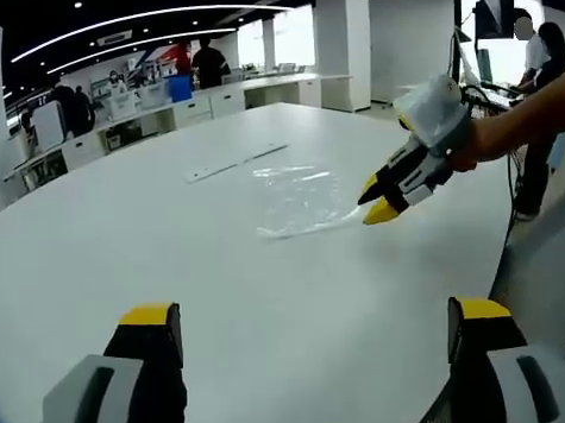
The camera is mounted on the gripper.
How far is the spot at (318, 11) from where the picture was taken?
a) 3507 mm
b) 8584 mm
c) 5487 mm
a
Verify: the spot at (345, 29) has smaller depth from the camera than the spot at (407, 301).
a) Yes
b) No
b
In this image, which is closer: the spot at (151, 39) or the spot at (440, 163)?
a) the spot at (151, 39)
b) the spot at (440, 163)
b
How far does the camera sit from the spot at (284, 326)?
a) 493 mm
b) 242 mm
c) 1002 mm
b
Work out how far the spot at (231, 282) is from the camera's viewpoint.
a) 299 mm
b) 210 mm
a
